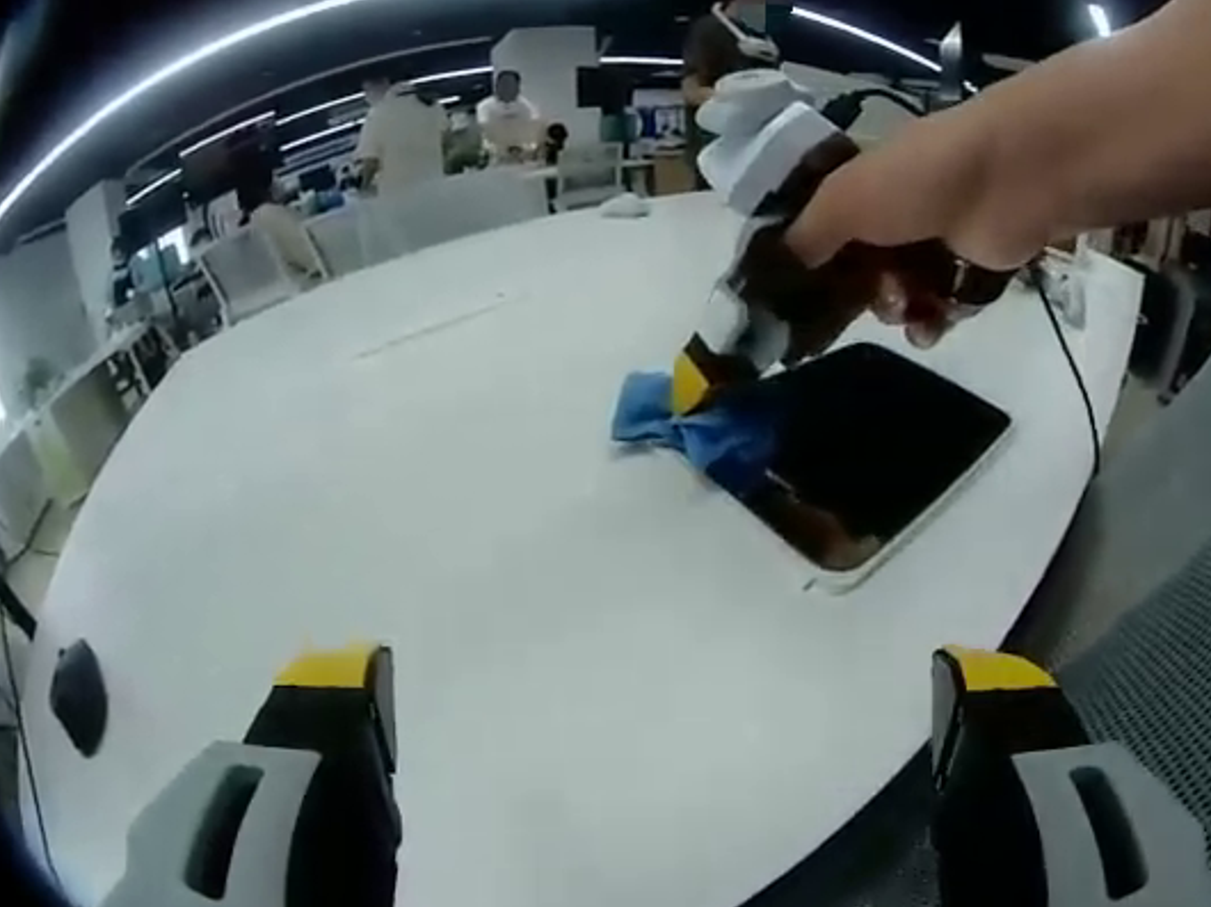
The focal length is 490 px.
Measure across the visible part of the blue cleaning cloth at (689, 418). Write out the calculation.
Physical size ~ 10.0 cm
Endpoints: (623, 388), (770, 456)
Apparent size = sqrt((770 - 623)**2 + (456 - 388)**2) = 162 px
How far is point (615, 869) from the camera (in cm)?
13.0
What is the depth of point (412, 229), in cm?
101.0
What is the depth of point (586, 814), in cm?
14.9
